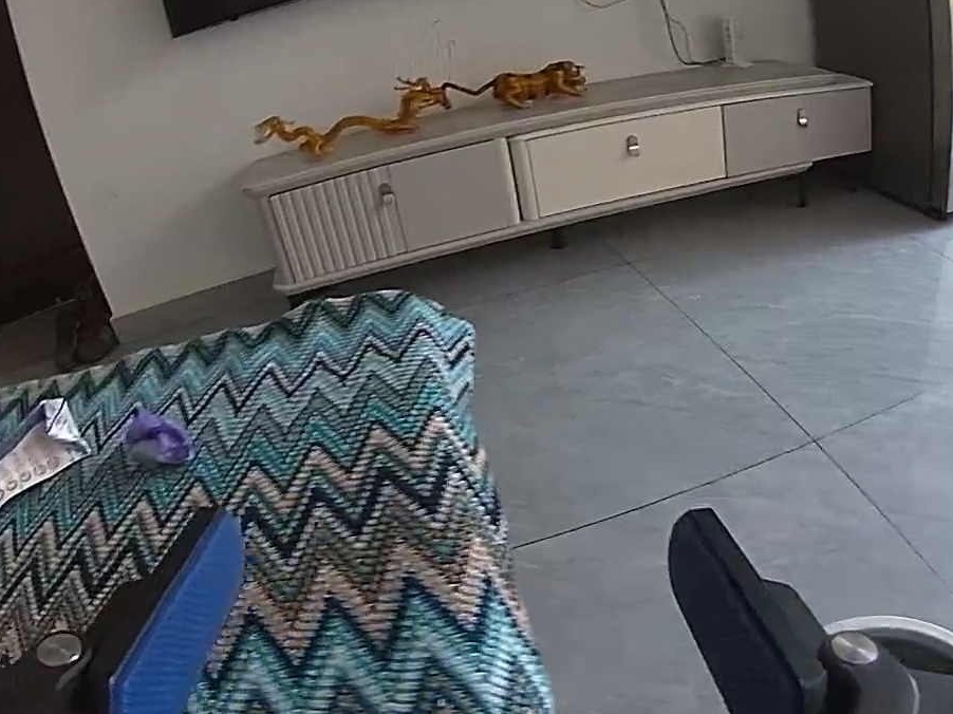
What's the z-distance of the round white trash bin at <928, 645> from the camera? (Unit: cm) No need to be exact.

38 centimeters

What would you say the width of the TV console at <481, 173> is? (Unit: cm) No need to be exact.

32 centimeters

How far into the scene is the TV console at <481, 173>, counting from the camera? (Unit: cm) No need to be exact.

154 centimeters

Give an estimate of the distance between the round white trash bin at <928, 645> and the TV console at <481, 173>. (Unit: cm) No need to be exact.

137 centimeters

